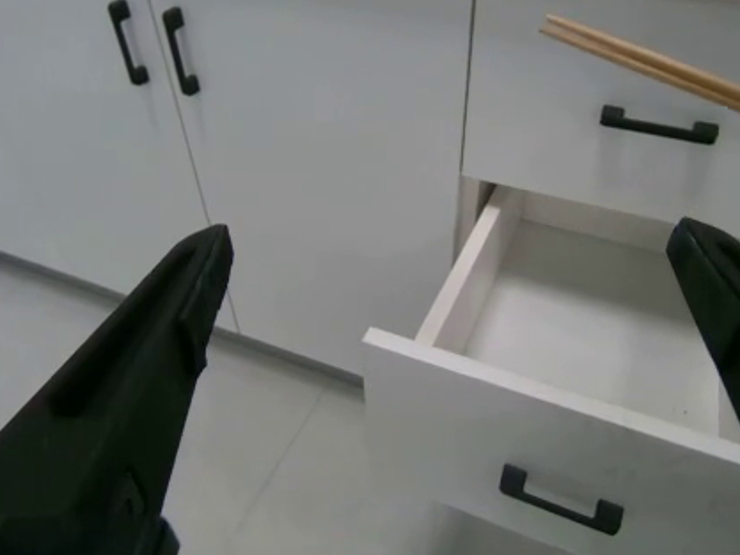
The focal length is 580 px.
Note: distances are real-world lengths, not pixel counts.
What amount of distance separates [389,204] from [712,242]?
2.013 feet

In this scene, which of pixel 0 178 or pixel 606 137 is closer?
pixel 606 137

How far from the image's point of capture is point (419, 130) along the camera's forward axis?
63.7cm

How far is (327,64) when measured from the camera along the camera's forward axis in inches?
25.09

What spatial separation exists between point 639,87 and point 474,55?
0.158 m

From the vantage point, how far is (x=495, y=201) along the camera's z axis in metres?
0.669

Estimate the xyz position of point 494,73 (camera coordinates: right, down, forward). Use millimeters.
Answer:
(123, -201, 564)

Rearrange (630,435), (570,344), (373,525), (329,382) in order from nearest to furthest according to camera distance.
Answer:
(630,435)
(570,344)
(373,525)
(329,382)

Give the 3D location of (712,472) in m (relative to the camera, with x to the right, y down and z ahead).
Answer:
(0.245, 0.139, 0.395)

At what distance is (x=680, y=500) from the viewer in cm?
42.5

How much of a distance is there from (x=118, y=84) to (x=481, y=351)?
23.13 inches

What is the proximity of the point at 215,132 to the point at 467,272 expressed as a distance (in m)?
0.391

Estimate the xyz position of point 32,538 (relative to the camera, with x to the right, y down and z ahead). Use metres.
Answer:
(-0.038, 0.030, 0.069)

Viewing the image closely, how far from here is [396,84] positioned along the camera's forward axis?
0.616 metres

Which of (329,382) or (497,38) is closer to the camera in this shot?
(497,38)

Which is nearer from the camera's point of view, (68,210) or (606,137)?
(606,137)

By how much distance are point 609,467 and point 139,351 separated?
432 mm

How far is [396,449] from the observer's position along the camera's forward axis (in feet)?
1.817

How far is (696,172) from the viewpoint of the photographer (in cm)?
53.7

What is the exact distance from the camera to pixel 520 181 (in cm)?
62.3

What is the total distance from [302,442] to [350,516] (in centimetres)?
15.2

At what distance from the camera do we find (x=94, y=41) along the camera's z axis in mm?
762

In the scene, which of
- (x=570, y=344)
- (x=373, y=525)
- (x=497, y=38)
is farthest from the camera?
(x=373, y=525)
